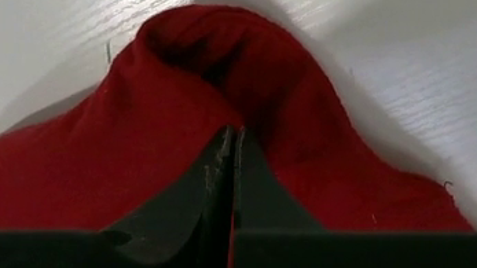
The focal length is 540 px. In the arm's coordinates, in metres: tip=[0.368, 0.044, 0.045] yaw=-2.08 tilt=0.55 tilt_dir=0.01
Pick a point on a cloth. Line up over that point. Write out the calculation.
Cloth: pixel (204, 69)
Where the gripper would land: (264, 99)
Gap right in the picture ~ -0.020 m
Gap up in the picture ~ 0.009 m
Picture right, in the arm's axes = (cos(yaw), sin(yaw)) = (cos(-2.08), sin(-2.08)) = (-0.487, -0.873)
Picture up, in the arm's axes = (-sin(yaw), cos(yaw)) = (0.873, -0.487)
Move = gap right * picture right + gap up * picture up = -0.020 * (-0.487, -0.873) + 0.009 * (0.873, -0.487) = (0.018, 0.013) m
New position = tip + move = (0.368, 0.044) + (0.018, 0.013) = (0.386, 0.057) m
Distance to move = sqrt(0.018**2 + 0.013**2) = 0.022 m
Lined up before the move (within 0.02 m)? 0.022 >= 0.02, so no
